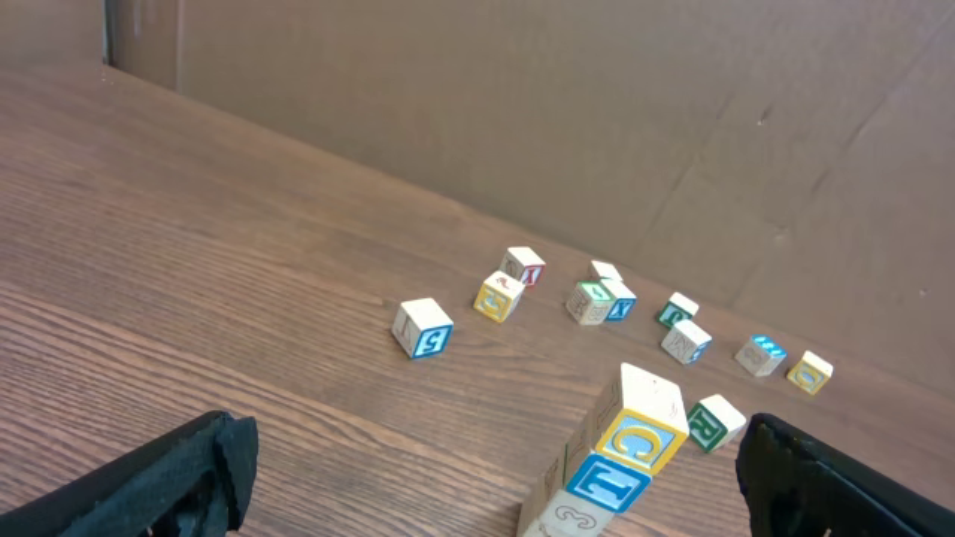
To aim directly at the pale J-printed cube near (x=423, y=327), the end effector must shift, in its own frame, down.
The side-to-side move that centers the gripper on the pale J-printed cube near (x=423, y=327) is 3.9 cm left.
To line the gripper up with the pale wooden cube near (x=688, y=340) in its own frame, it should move 20.4 cm right and 19.8 cm down.
